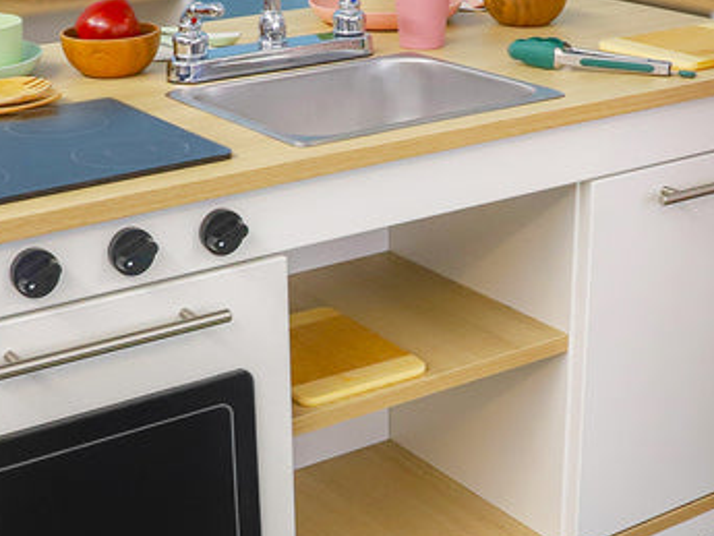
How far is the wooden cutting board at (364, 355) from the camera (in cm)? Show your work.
Edges: (290, 365), (426, 366)
Real size ≈ 17.5 cm
Size in pixels = √((426 - 290)² + (366 - 365)²) = 136 px
Focal length ≈ 1510 px
Depth = focal length · real size / size in pixels = 1510 · 17.5 / 136 = 194.3 cm
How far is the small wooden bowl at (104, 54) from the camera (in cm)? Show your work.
Edges: (61, 50), (159, 44)
Real size ≈ 12.5 cm
Size in pixels = √((159 - 61)² + (50 - 44)²) = 98 px
Depth = focal length · real size / size in pixels = 1510 · 12.5 / 98 = 192.6 cm
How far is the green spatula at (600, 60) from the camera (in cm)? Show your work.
Edges: (508, 51), (671, 62)
Real size ≈ 22.1 cm
Size in pixels = √((671 - 508)² + (62 - 51)²) = 163 px
Depth = focal length · real size / size in pixels = 1510 · 22.1 / 163 = 204.7 cm
